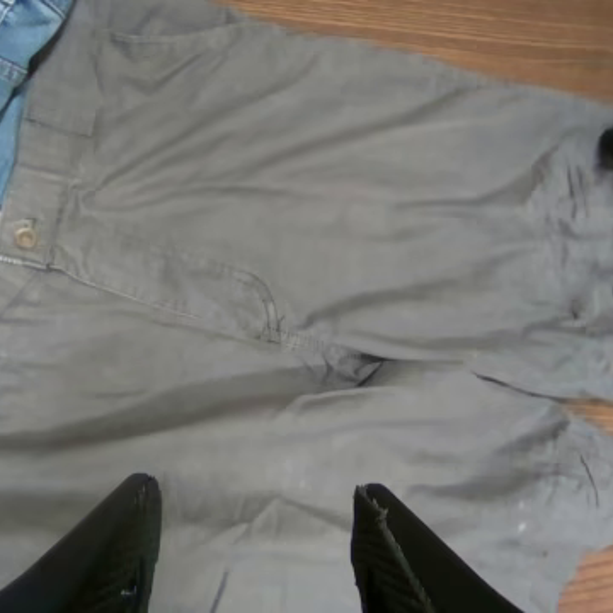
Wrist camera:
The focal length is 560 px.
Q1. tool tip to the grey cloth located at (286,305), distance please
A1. Approx. 0.321 m

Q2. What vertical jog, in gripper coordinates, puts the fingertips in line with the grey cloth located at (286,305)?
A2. 0.109 m down

